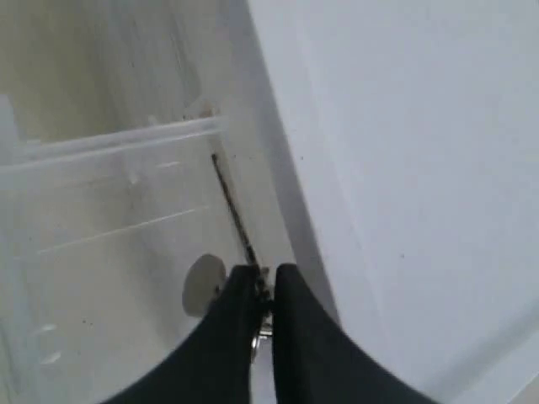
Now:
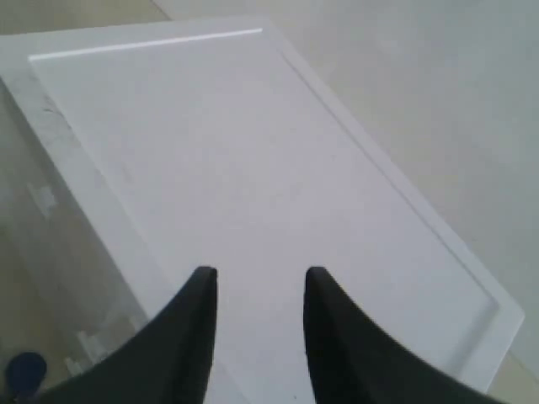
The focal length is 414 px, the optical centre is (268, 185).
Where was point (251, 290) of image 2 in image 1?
[392, 132]
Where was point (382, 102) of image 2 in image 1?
out of view
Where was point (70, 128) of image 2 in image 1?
out of view
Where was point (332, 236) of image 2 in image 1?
[484, 107]
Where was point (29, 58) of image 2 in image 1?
out of view
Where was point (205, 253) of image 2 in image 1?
[353, 69]
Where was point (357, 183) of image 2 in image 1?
[522, 59]
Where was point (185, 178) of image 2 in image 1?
out of view
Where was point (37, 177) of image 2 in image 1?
out of view
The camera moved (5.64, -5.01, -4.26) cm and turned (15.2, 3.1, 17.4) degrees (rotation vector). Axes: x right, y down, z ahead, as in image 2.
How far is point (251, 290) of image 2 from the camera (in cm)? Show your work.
Same point in image 1: (392, 132)
Lens distortion: small
Without the rotation = (392, 132) rotated by (-15.2, -3.1, -17.4) degrees = (363, 210)
Parallax in x = 363 - 251 = 112 px
Pixels from centre = 363 - 268 = 95 px
Depth = (focal length · move right - pixels from centre · move ahead) / parallax = (414 · 5.64 - 95 · (-4.26)) / 112 = (2334.96 - (-404.7)) / 112 = 2739.66 / 112 = 24.5 cm
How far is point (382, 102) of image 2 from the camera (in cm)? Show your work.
Same point in image 1: out of view, so can't triangulate
Depth ≈ 52.7 cm
